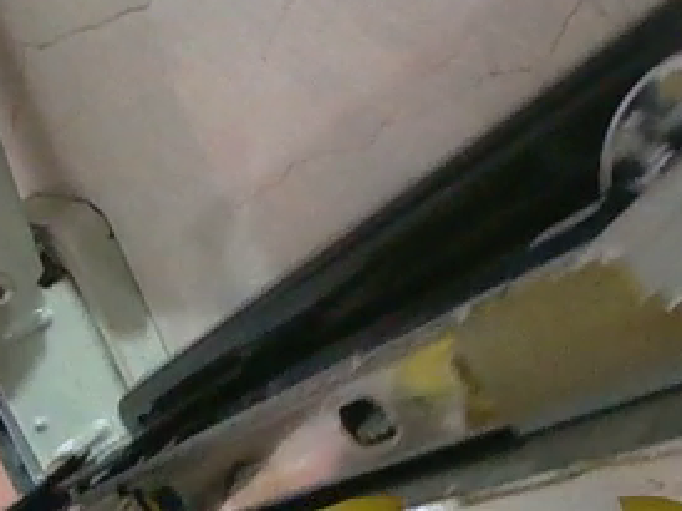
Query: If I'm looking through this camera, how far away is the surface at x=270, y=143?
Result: Looks like 14.7 cm.
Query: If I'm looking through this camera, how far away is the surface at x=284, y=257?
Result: Looks like 16.0 cm.
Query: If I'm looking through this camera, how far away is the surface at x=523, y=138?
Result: Looks like 10.4 cm.
